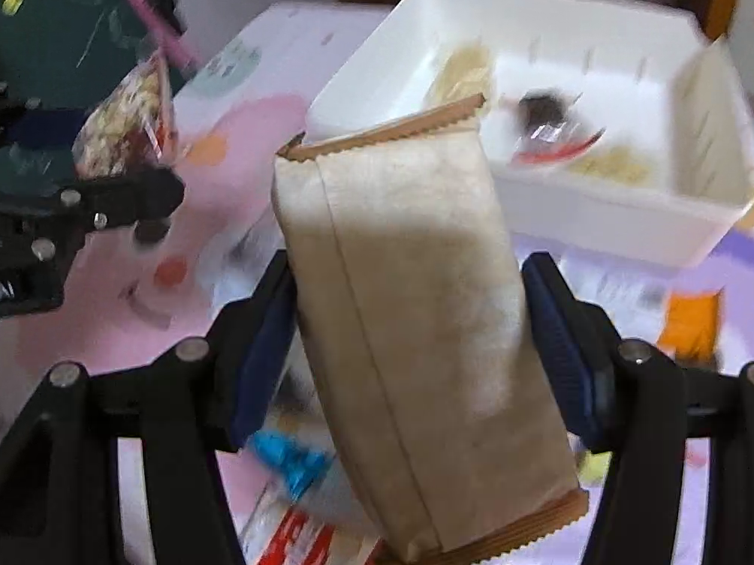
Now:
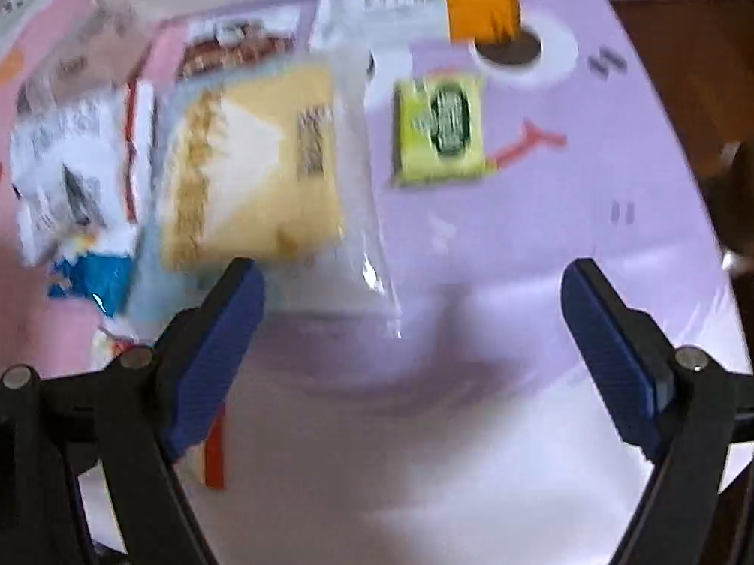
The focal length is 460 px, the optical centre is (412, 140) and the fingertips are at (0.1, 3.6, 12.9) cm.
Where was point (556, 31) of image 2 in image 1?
[739, 353]
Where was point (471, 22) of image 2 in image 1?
[678, 337]
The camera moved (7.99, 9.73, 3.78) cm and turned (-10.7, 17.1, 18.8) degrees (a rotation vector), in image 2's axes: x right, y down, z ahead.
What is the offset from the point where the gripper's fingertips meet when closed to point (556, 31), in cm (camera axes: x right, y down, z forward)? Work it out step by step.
Same point in image 1: (739, 353)
Lens distortion: too large to triangulate
Depth by eye ≈ 26.9 cm
Right of the camera ≈ 8.9 cm
Down from the camera ≈ -6.8 cm
Offset = (right, down, depth) - fingertips = (8.9, -6.8, 26.9) - (0.1, 3.6, 12.9) = (8.8, -10.4, 14.0) cm
If I closed now, would that point be between the fingertips? no
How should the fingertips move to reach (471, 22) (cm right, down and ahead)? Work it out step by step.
Same point in image 1: (678, 337)
Lens distortion: too large to triangulate
Depth by eye ≈ 26.2 cm
Right of the camera ≈ 3.4 cm
Down from the camera ≈ -6.9 cm
Offset = (right, down, depth) - fingertips = (3.4, -6.9, 26.2) - (0.1, 3.6, 12.9) = (3.3, -10.5, 13.3) cm
If I closed now, would that point be between the fingertips? no
